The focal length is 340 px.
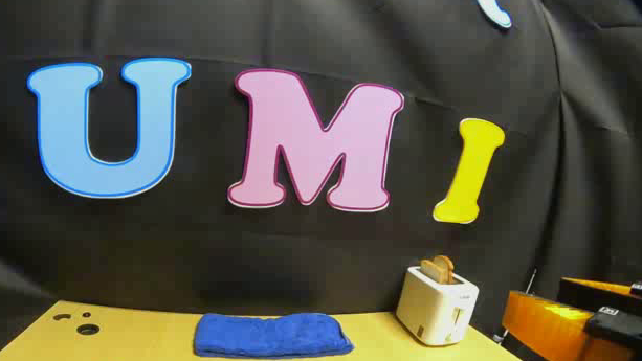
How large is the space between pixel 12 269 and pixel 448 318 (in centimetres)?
101.1

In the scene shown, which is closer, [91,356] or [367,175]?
[91,356]

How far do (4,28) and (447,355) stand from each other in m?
1.301

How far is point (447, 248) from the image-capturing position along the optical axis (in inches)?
31.73

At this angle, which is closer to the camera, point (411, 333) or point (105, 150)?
point (105, 150)

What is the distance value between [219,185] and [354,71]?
0.396 meters

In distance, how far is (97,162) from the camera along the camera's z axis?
0.529 m

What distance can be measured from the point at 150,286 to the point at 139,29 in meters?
0.625

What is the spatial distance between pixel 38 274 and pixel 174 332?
0.358 metres

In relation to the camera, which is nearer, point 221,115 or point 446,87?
point 221,115

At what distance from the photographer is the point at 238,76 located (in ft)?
2.001

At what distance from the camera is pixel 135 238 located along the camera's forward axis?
589mm

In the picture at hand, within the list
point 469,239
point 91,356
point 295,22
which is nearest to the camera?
point 91,356

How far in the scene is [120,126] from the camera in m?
0.539

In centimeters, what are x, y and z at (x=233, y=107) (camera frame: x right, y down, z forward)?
(-16.0, -16.2, 61.5)

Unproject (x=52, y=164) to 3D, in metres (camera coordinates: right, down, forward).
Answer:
(-0.506, -0.052, 0.494)

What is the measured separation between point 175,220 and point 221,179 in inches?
5.20

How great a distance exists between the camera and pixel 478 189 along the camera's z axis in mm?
786

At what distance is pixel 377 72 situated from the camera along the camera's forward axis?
70.6cm

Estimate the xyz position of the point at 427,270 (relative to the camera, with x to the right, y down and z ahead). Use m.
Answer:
(0.275, 0.233, 0.773)

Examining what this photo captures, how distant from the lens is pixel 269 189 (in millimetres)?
652

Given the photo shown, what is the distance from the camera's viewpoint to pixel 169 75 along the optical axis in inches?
22.02

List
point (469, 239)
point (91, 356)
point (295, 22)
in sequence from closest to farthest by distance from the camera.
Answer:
point (91, 356) < point (295, 22) < point (469, 239)
